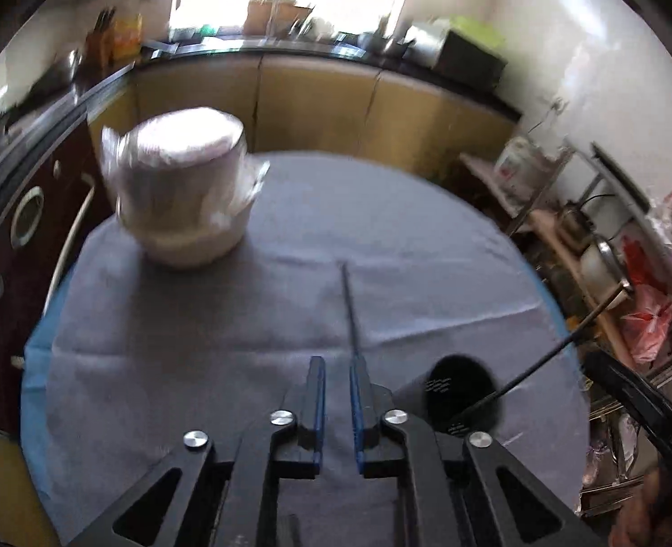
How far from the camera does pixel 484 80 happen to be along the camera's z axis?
1.034 m

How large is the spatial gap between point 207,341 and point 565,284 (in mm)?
1198

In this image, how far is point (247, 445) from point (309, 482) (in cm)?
20.5

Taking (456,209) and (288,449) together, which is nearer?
(288,449)

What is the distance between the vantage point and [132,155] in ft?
0.645

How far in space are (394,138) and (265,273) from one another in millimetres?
1011

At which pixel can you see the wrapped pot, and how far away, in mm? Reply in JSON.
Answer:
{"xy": [182, 187], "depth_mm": 220}

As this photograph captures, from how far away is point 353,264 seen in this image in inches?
14.72

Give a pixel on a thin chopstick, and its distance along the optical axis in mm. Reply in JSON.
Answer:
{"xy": [350, 309], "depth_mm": 328}

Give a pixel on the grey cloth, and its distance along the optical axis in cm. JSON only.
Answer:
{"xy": [177, 345], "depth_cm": 25.3}

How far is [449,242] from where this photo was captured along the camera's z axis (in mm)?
457

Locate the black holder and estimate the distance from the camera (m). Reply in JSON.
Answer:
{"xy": [447, 390], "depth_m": 0.217}

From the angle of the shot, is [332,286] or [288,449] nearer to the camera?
[288,449]

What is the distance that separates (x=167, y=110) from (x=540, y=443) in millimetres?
1243

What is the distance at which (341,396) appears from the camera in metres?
0.261

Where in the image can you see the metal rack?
(591, 187)

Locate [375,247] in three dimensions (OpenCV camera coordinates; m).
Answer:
(0.058, -0.038, 0.403)

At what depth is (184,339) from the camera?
25.9 centimetres

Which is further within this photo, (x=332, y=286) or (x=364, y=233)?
(x=364, y=233)

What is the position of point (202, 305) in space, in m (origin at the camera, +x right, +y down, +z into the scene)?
(-0.153, 0.035, 0.288)

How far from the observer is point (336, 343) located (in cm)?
29.7

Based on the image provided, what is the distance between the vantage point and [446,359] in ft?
0.656
